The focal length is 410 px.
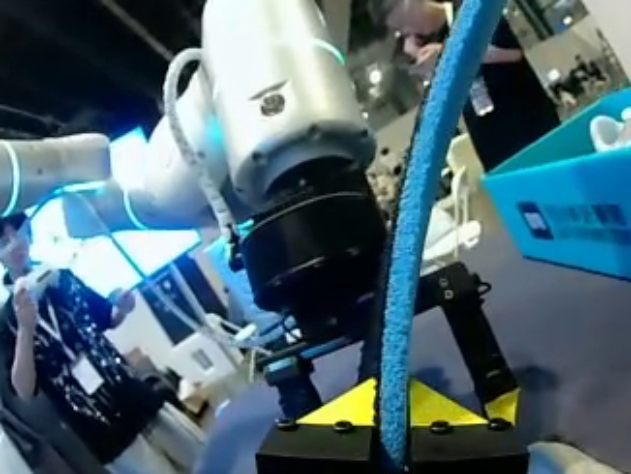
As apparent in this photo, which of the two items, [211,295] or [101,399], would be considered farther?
[211,295]

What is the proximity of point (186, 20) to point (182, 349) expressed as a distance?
4.490m

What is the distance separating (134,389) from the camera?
4.249 feet

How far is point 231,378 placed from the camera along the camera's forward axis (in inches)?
163.76

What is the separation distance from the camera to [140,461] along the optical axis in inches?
44.39

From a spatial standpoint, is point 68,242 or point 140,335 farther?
point 140,335

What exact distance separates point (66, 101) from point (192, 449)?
5.746 m

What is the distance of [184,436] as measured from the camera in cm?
122.4

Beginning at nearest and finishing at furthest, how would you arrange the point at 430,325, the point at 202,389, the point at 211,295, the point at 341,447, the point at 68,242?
the point at 341,447 < the point at 430,325 < the point at 68,242 < the point at 202,389 < the point at 211,295

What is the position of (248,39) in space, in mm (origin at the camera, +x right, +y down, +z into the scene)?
(-49, -130, 248)

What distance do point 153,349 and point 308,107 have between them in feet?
14.886

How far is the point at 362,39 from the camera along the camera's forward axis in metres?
7.053

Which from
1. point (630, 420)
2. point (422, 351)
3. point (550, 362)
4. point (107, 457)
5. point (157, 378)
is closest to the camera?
point (630, 420)

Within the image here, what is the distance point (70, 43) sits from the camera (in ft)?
14.304

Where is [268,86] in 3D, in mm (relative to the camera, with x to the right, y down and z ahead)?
(-31, -89, 232)

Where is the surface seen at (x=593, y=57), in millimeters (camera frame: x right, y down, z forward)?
(4332, -2968, 4963)

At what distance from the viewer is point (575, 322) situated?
0.337 metres

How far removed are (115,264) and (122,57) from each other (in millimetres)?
4754

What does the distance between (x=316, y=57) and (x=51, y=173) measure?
17.57 inches

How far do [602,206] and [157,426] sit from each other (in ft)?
4.569

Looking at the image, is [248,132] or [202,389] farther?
[202,389]

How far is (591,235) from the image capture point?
1.169 ft

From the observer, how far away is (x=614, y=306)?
0.308 m
